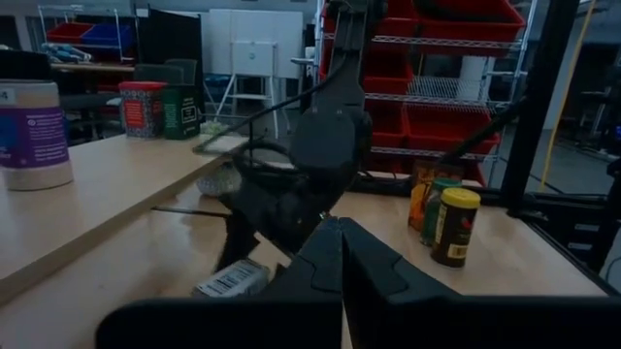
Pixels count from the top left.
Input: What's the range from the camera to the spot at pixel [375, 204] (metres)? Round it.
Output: About 0.67 metres from the camera.
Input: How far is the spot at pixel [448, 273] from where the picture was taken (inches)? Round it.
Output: Close to 17 inches.
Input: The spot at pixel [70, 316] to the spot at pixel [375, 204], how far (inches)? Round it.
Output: My estimate is 21 inches.
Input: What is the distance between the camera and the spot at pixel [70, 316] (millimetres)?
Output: 326 millimetres, roughly.
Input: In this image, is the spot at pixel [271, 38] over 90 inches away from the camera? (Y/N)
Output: Y.
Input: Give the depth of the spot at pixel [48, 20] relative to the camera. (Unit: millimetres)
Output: It's 3929 millimetres away.
